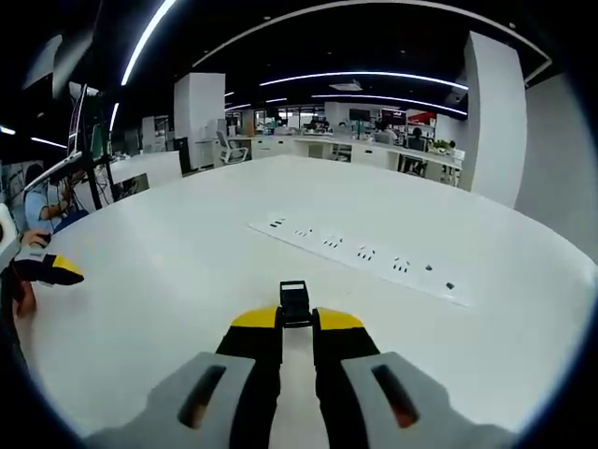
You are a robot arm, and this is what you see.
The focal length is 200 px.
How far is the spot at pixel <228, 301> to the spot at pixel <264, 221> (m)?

I'd say 0.150 metres.

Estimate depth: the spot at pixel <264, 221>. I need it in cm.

Close to 28.2 centimetres.

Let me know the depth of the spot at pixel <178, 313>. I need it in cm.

It's 13.1 centimetres away.

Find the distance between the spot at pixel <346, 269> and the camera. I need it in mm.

Approximately 187 millimetres.

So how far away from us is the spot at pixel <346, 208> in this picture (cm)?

Its depth is about 32.4 centimetres.

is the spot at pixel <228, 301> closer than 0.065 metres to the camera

no

